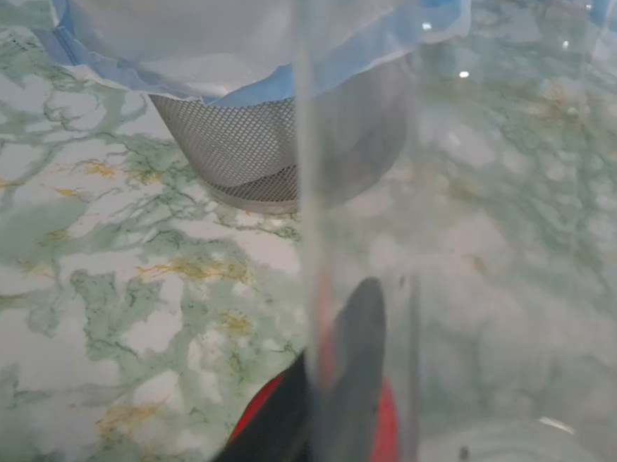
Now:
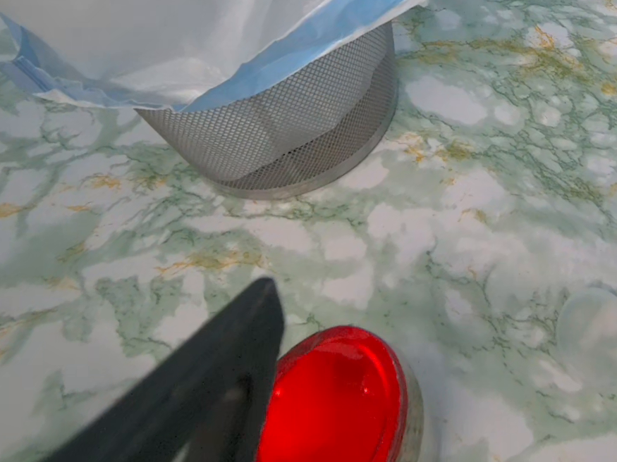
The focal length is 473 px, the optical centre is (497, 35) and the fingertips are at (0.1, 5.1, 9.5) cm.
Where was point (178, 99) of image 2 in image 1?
[205, 93]
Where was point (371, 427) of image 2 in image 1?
out of view
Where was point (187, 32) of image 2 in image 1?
[230, 27]
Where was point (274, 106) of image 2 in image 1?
[291, 116]
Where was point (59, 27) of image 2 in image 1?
[106, 2]
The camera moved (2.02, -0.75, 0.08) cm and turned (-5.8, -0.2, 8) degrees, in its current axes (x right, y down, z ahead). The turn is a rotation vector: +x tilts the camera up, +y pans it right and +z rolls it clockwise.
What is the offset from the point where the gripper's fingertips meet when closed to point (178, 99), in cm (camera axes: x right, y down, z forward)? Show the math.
In image 1: (205, 93)
Lens distortion: small
With the camera's turn undone = (205, 93) rotated by (5.8, 0.2, -8) degrees = (218, 84)
Disparity in x = 218 − 178 = 40 px
Pixels from centre = 218 − 497 = -279 px
Depth = (focal length × move right − pixels from centre × move ahead) ÷ disparity = (473 × 2.02 − (-279) × 0.08) ÷ 40 = (955.46 − (-22.32)) ÷ 40 = 977.78 ÷ 40 = 24.4 cm
Right of the camera ≈ -16.6 cm
Down from the camera ≈ 3.1 cm
Offset = (right, down, depth) − fingertips = (-16.6, 3.1, 24.4) − (0.1, 5.1, 9.5) = (-16.7, -2.0, 14.9) cm
Between the fingers? no
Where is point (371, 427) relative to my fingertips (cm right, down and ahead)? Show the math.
In image 1: out of view, so can't triangulate
Depth by eye ≈ 18.9 cm
Right of the camera ≈ -5.1 cm
Down from the camera ≈ 14.7 cm
Offset = (right, down, depth) − fingertips = (-5.1, 14.7, 18.9) − (0.1, 5.1, 9.5) = (-5.2, 9.6, 9.4) cm
Between the fingers? no
